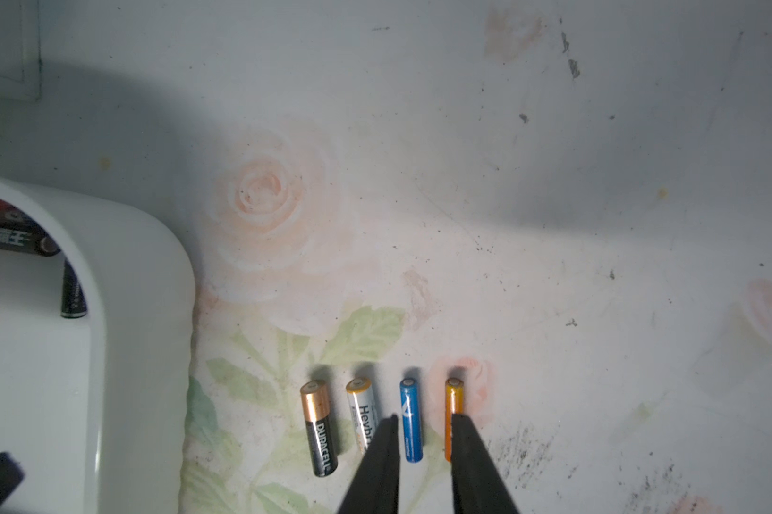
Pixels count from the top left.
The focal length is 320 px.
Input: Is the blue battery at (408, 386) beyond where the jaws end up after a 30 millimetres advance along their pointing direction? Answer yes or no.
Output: Yes
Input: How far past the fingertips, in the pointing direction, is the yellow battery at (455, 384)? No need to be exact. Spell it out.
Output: Sixty-four millimetres
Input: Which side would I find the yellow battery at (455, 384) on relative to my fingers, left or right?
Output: Right
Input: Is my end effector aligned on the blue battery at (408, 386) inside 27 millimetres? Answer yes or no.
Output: No
